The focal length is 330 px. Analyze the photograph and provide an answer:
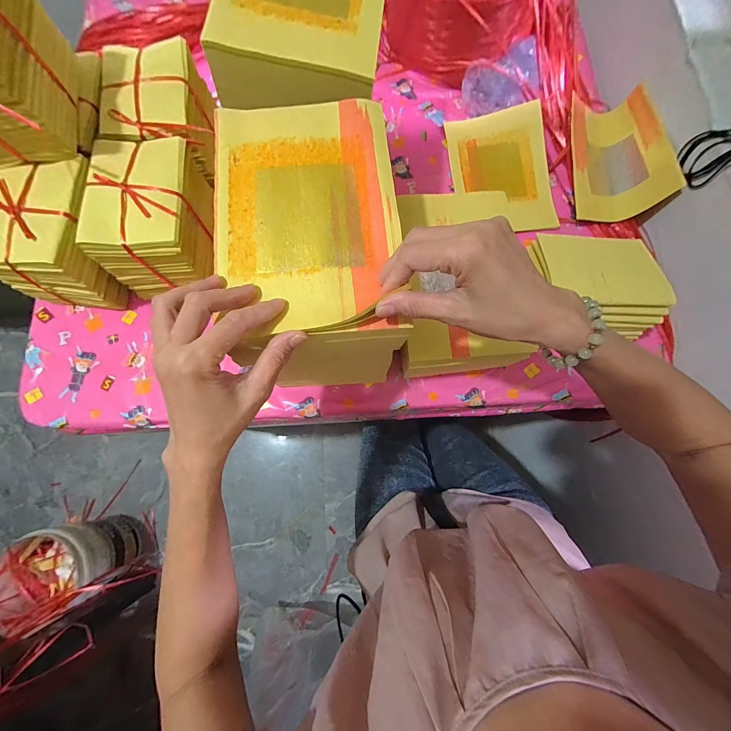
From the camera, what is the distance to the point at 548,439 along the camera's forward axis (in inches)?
32.50

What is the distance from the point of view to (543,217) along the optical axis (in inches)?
22.08

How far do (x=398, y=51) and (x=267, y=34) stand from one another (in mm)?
452

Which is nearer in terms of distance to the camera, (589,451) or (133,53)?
(133,53)

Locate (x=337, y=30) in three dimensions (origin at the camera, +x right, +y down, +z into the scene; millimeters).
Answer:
(-27, -329, 321)

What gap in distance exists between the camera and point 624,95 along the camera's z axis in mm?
610

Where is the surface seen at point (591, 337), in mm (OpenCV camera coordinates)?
(153, -19, 221)

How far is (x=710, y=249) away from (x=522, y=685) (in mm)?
597

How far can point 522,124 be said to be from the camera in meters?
0.58

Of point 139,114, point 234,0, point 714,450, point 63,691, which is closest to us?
point 714,450

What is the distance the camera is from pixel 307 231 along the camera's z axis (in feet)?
0.94

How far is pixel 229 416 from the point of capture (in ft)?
0.79

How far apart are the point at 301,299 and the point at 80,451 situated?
4.480 ft

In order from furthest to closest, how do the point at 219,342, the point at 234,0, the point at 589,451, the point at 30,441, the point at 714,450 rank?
the point at 30,441
the point at 589,451
the point at 234,0
the point at 714,450
the point at 219,342

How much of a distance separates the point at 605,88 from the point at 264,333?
2.846 feet

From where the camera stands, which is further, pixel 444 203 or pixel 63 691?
pixel 63 691

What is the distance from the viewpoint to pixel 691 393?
25.8 cm

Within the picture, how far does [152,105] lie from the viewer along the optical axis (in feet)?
1.45

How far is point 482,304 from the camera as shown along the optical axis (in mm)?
219

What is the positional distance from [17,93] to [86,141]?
3.33 inches

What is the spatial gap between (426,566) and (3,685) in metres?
0.92

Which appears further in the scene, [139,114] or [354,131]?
[139,114]

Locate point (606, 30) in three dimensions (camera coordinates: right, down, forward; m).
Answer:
(0.475, -0.661, 0.645)
